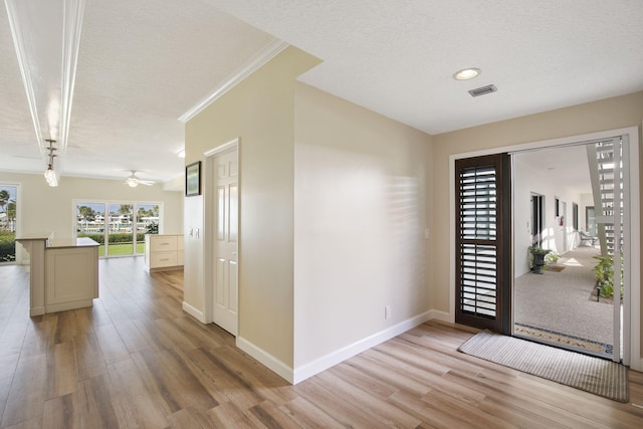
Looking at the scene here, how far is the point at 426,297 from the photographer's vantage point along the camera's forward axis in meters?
3.73

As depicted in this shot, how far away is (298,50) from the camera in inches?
89.4

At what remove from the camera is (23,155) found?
6164 mm

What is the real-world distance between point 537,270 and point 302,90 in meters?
7.07

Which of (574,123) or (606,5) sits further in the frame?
(574,123)

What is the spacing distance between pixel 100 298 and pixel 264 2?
529 cm

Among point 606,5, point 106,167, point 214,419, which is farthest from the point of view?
point 106,167

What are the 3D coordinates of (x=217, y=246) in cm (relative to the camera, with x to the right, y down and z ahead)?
(-125, 39, 352)

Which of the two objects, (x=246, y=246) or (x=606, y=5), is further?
(x=246, y=246)

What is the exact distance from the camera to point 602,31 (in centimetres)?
171

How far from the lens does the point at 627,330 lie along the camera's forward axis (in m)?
2.52

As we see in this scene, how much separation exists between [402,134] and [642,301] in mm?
2588

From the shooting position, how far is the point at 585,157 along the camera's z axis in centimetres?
513

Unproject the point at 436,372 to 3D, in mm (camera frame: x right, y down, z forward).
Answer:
(969, 1329, 2475)

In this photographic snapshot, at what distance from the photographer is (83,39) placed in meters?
2.27

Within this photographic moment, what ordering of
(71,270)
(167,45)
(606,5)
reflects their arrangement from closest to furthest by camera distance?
(606,5) < (167,45) < (71,270)

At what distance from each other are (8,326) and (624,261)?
6.53 m

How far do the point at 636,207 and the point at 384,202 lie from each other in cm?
210

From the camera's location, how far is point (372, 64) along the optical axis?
2.11 m

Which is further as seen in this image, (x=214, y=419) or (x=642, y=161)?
(x=642, y=161)

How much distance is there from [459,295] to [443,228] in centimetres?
84

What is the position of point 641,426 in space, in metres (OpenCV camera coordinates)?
(2.00, 1.32, 1.83)

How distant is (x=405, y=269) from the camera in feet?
11.2
